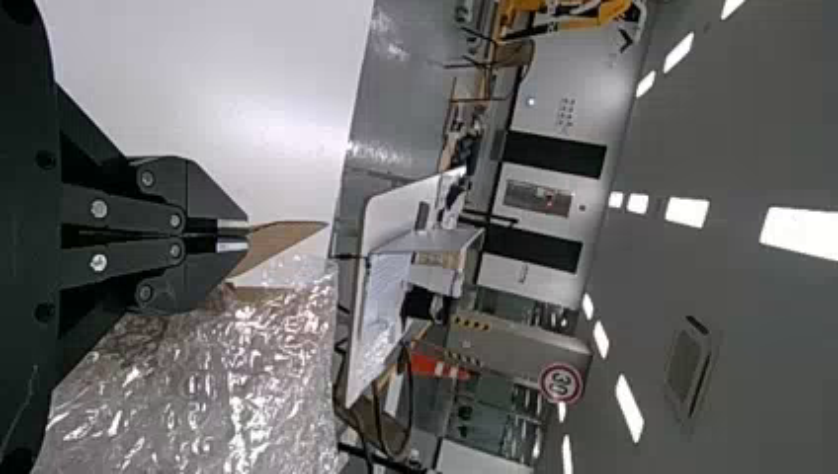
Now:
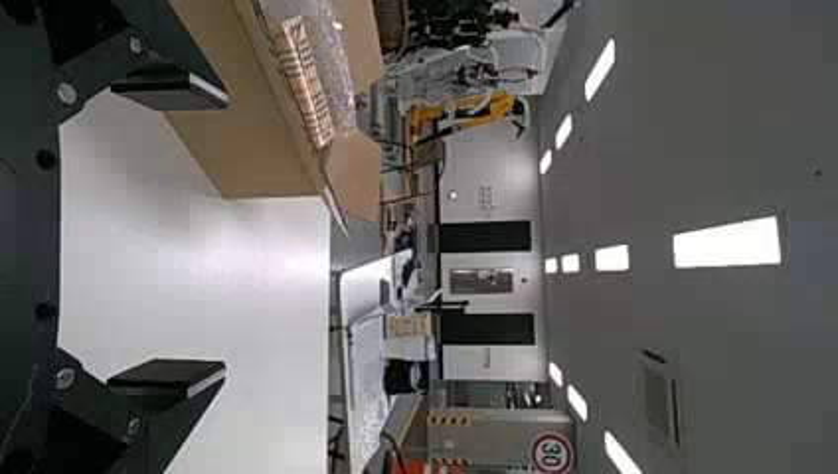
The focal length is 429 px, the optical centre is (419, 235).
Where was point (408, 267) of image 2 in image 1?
[456, 188]
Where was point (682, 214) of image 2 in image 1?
[792, 184]
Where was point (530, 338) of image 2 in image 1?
[572, 266]
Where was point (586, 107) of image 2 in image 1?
[716, 27]
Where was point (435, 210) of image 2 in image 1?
[508, 115]
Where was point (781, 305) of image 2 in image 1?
out of view
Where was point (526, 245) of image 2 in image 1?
[595, 173]
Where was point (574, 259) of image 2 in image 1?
[643, 200]
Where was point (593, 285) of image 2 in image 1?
[656, 233]
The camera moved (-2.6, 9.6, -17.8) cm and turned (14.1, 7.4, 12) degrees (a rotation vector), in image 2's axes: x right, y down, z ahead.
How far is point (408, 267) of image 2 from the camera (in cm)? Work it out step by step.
In image 1: (456, 188)
Lens distortion: small
Corrected for the turn = (456, 188) rotated by (-14.1, -7.4, -12) degrees = (401, 293)
Shift in y = 293 - 267 = 26 px
Pixels from centre = 293 - 235 = 58 px
Depth = (focal length * move down - pixels from centre * move ahead) / shift = (429 * 9.6 - 58 * (-17.8)) / 26 = (4118.4 - (-1032.4)) / 26 = 5150.8 / 26 = 198.1 cm
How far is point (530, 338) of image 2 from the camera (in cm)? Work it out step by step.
In image 1: (572, 266)
Lens distortion: small
Corrected for the turn = (572, 266) rotated by (-14.1, -7.4, -12) degrees = (531, 345)
Shift in y = 345 - 338 = 7 px, too small to triangulate
Depth by eye ~ 952.6 cm
